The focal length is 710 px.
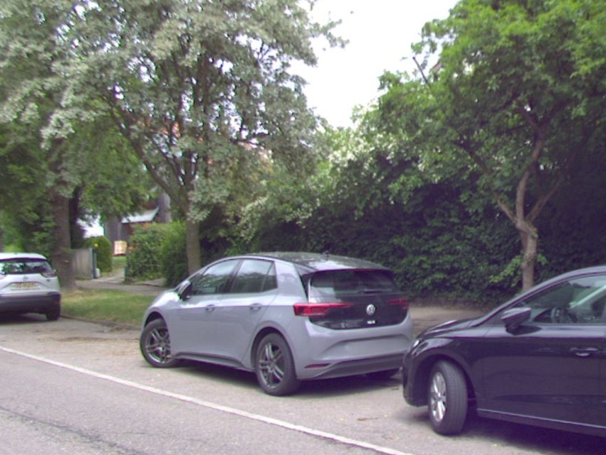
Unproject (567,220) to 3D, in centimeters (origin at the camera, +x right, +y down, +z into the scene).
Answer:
(477, -13, 1223)

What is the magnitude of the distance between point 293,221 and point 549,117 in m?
9.14

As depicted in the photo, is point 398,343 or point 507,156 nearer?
point 398,343

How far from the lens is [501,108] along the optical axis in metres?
8.67

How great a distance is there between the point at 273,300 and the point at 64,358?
17.0 ft

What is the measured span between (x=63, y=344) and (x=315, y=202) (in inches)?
279

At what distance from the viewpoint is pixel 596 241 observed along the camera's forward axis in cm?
1183

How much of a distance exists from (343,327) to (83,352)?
6.33m

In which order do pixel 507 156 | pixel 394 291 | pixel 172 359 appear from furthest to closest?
pixel 507 156 → pixel 172 359 → pixel 394 291

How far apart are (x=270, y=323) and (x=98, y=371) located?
144 inches

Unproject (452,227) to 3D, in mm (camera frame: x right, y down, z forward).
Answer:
(3122, -7, 14505)

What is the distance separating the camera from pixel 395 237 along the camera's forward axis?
52.5 ft

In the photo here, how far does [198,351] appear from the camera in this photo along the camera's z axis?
907 centimetres

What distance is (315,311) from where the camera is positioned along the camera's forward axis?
7630 mm

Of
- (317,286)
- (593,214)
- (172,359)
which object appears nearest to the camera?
(317,286)

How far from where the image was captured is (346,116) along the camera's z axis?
53.8 feet

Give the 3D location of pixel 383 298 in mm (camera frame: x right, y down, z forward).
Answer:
(924, 786, 8076)

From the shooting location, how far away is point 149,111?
15.6m

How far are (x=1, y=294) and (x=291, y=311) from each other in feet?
37.3

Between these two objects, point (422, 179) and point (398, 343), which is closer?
point (398, 343)

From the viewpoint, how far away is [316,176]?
15.2 metres

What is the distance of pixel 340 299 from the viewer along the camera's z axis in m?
7.70

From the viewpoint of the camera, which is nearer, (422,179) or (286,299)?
(286,299)
